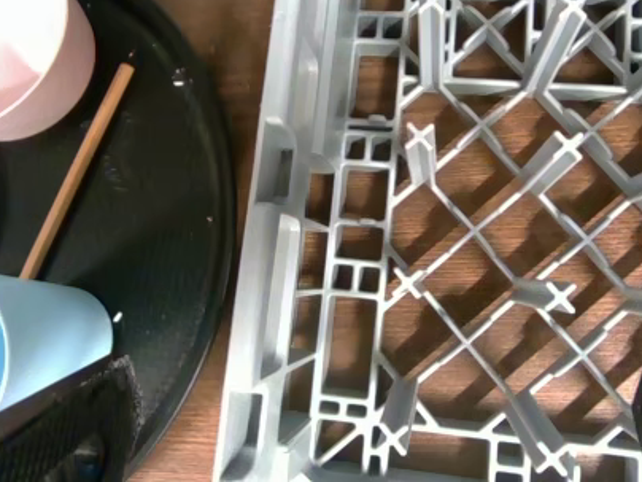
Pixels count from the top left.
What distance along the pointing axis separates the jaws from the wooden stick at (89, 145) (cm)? 21.1 cm
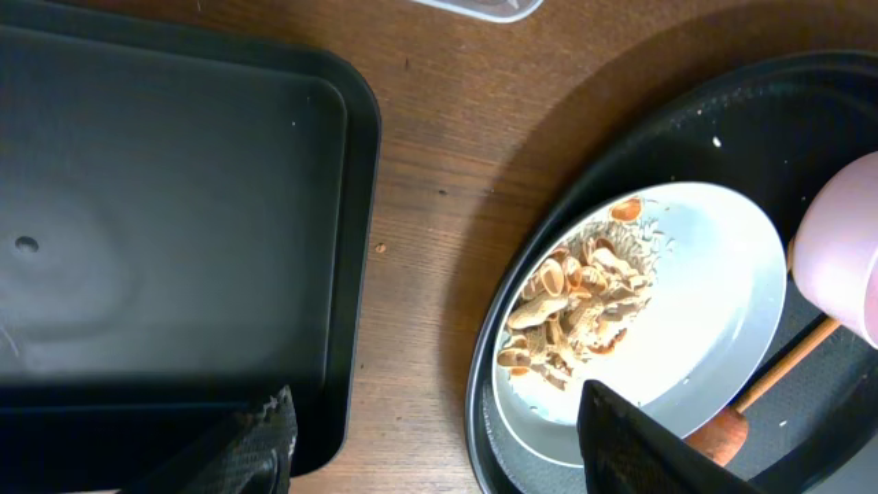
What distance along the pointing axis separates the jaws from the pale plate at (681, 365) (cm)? 16.0 cm
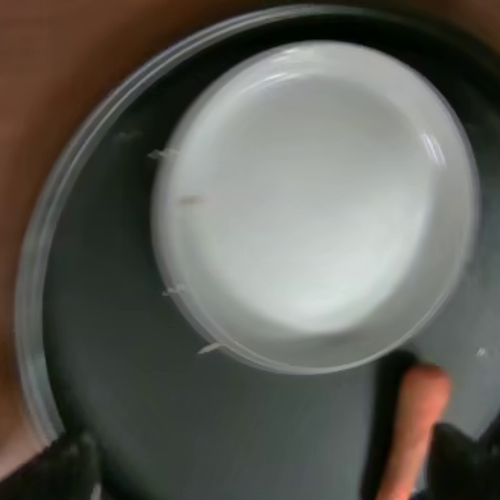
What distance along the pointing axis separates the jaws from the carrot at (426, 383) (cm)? 18.4 cm
